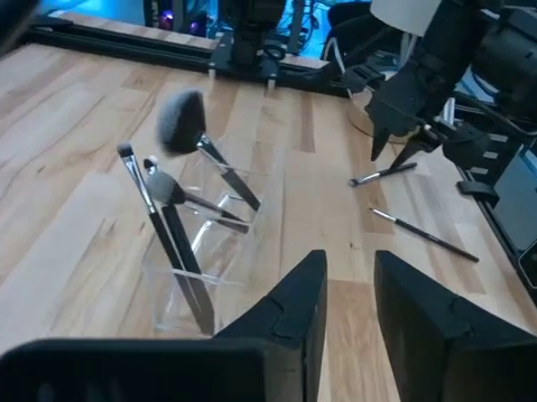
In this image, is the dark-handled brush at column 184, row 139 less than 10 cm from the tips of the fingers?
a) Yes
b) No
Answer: b
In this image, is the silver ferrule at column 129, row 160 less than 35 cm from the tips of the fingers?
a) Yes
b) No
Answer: a
